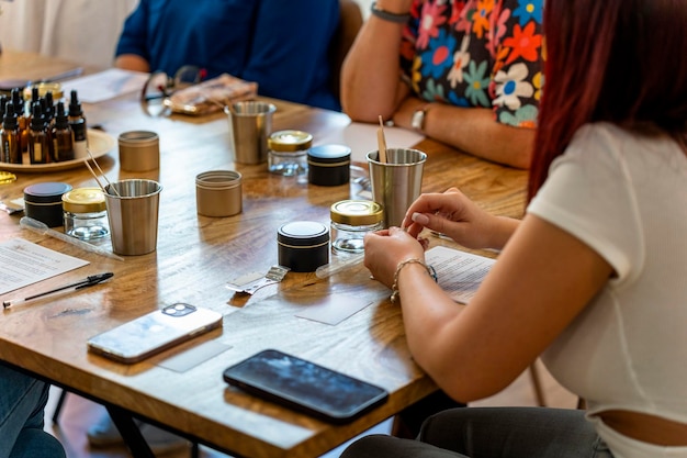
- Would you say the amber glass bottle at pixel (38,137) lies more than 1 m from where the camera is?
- yes
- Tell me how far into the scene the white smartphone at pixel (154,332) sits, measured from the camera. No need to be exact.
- approx. 1.5 m
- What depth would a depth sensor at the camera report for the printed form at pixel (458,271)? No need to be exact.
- approx. 1.7 m
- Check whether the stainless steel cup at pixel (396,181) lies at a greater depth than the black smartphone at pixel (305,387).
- yes
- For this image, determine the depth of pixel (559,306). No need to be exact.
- approx. 1.4 m
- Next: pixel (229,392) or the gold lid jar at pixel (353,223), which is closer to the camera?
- pixel (229,392)
